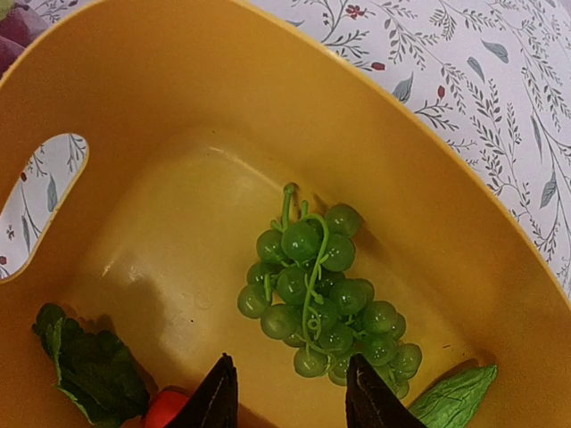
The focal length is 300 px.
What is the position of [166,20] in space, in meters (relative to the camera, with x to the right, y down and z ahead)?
(-0.035, -0.056, 0.072)

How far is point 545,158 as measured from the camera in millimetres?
195

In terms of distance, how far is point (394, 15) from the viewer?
18.5cm

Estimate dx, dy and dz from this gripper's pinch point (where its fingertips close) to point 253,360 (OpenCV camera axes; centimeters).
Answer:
(-2.2, 4.1, 8.2)

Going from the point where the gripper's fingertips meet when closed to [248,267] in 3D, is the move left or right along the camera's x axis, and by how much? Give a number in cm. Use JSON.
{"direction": "left", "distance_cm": 2.4}

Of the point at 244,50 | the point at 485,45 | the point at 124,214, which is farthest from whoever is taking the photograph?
the point at 485,45

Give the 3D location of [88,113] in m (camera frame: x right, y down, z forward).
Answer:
(-0.075, -0.037, 0.094)

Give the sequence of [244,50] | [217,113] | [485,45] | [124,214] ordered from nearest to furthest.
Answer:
[244,50] < [217,113] < [124,214] < [485,45]

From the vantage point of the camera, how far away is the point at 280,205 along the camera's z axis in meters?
0.176

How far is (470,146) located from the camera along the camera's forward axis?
7.44 inches

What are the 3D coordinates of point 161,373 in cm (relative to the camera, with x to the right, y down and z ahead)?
(-8.4, 10.7, 17.1)

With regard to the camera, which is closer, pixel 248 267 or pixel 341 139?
pixel 341 139

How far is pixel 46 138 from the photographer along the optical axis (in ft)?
0.275

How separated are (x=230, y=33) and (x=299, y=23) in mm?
135

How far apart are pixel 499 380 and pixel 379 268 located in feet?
0.412

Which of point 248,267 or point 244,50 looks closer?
point 244,50

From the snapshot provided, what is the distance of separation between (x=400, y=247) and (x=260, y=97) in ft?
0.349

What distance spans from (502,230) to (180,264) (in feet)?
0.534

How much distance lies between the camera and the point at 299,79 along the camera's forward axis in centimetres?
7.9

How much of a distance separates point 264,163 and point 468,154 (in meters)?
0.145

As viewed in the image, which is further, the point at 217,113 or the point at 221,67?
the point at 217,113

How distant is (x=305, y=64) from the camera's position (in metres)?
0.070

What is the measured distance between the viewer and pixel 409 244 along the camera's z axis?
0.141 m

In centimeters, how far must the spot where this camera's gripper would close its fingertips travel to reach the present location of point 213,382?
2.9

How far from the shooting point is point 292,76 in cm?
7.9

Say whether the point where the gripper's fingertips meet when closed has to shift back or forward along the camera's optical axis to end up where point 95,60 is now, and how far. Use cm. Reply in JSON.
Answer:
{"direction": "back", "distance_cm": 1.7}

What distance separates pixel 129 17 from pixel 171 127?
0.086 metres
